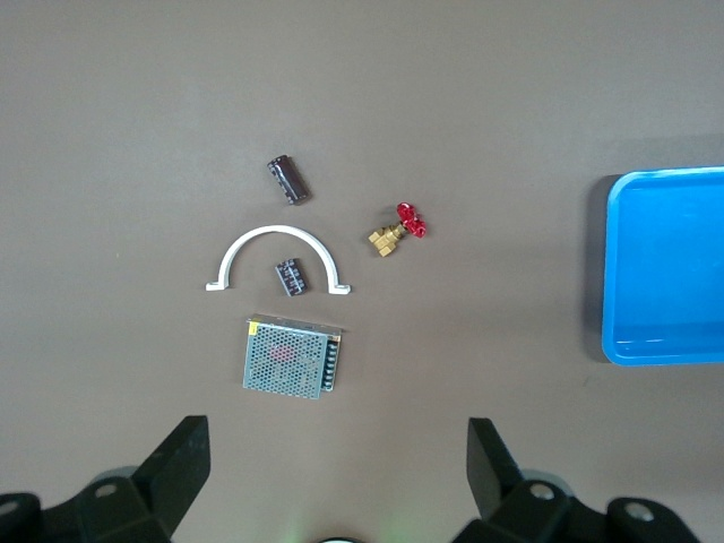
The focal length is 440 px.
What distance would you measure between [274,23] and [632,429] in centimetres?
76.7

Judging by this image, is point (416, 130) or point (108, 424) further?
point (108, 424)

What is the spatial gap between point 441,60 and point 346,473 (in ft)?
2.006

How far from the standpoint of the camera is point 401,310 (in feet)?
2.066

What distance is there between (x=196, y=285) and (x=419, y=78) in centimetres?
42.1

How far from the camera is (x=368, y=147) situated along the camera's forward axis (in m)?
0.591

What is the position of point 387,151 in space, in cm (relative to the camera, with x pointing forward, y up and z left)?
(59.1, 16.8, -2.9)

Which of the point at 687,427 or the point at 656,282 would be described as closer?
the point at 656,282

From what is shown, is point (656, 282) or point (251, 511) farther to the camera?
point (251, 511)

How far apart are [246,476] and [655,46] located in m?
0.837

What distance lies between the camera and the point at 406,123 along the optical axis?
584 millimetres

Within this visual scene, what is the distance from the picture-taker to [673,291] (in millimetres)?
608

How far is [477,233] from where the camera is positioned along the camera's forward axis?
1.989 feet

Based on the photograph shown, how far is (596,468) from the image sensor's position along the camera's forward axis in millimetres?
663

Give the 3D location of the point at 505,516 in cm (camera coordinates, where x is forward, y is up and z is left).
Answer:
(9.4, -5.2, -3.0)

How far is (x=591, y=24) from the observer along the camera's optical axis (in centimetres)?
55.4

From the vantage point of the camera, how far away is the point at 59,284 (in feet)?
2.098
